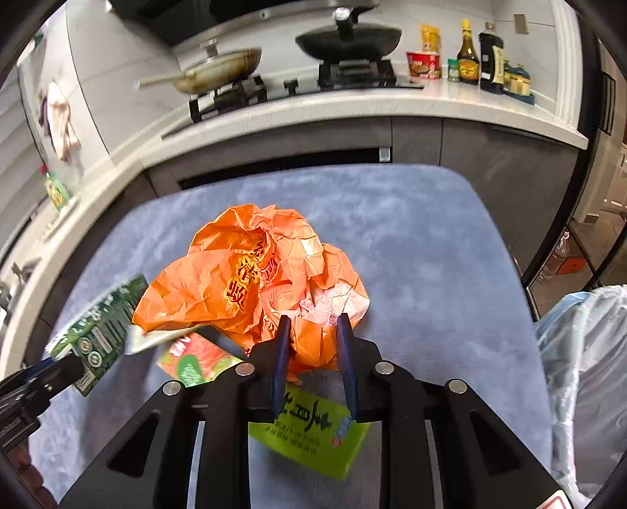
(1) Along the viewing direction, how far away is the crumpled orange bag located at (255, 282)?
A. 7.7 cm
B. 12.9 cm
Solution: B
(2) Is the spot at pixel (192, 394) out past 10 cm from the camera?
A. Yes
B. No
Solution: B
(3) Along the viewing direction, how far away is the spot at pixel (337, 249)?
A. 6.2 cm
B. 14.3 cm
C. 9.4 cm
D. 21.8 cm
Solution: B
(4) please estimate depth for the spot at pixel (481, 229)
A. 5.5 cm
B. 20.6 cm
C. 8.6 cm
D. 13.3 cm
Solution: B
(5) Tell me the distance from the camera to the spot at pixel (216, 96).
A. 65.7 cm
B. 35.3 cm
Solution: A
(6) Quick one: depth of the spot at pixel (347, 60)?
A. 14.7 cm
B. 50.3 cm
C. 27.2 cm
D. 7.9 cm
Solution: B
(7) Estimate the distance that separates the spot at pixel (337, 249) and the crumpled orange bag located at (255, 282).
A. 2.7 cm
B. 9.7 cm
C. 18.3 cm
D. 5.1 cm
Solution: D
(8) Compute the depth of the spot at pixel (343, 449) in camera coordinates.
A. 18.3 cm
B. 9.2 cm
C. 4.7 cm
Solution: B
